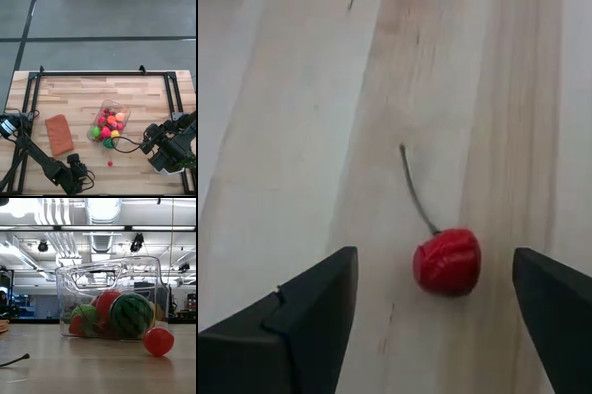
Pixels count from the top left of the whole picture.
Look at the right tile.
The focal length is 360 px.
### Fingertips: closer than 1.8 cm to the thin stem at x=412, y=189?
No.

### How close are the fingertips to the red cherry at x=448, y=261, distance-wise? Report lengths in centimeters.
The distance from the fingertips to the red cherry at x=448, y=261 is 0.4 cm.

